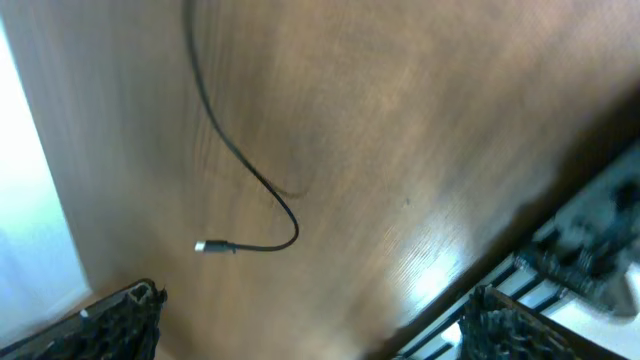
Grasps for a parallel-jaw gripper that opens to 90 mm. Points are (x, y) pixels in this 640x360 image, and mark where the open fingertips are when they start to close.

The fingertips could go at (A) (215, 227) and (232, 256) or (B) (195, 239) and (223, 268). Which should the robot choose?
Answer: A

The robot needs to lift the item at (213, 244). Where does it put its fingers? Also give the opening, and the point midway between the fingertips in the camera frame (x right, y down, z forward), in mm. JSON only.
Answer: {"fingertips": [[208, 230], [222, 254]], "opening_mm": 46, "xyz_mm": [-157, 98, 501]}

